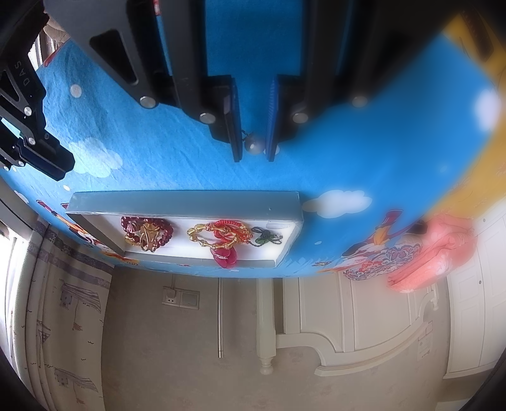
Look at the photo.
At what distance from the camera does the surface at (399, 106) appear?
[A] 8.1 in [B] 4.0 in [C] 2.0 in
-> [B]
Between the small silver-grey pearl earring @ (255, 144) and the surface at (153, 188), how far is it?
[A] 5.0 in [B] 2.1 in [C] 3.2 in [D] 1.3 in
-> [A]
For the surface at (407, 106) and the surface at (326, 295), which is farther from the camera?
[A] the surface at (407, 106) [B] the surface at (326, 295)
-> [B]
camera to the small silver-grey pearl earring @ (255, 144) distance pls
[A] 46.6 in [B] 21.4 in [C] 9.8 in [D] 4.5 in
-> [D]
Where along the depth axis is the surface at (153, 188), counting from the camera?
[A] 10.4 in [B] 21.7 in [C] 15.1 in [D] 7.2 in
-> [D]
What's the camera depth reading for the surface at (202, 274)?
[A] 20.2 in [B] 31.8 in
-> [A]
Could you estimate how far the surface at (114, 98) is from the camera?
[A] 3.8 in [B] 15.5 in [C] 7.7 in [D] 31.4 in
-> [A]
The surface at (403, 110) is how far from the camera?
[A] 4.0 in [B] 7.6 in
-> [A]
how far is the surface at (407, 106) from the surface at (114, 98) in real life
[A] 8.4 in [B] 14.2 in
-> [A]
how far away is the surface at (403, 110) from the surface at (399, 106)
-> 0.3 in
